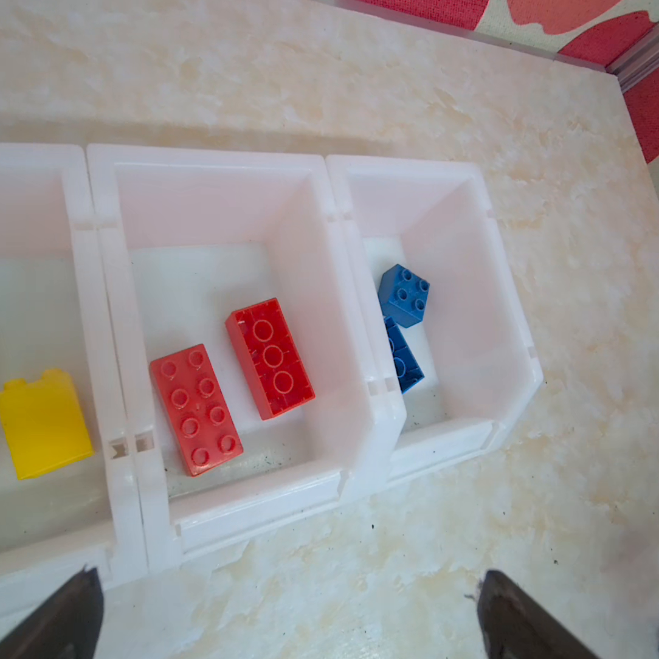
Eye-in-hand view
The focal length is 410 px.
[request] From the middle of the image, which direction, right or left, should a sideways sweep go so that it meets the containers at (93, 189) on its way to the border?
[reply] Left.
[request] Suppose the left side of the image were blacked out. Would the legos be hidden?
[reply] Yes.
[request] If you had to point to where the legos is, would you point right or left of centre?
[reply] Left.
